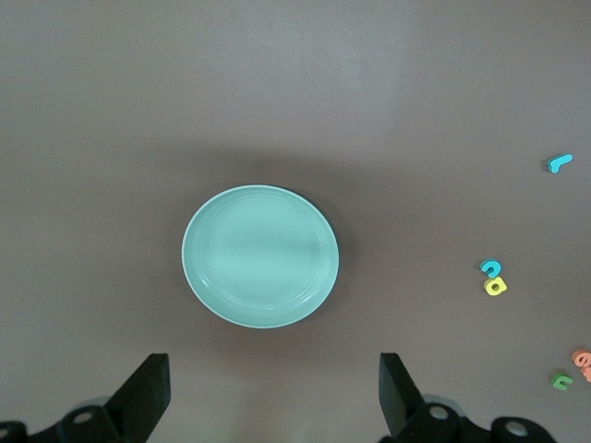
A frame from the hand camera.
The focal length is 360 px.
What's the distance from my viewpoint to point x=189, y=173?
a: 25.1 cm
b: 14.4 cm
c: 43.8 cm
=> c: 43.8 cm
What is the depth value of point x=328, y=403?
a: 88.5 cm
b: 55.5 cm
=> b: 55.5 cm
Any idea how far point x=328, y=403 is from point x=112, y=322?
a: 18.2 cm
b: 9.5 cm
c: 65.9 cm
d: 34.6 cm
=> d: 34.6 cm
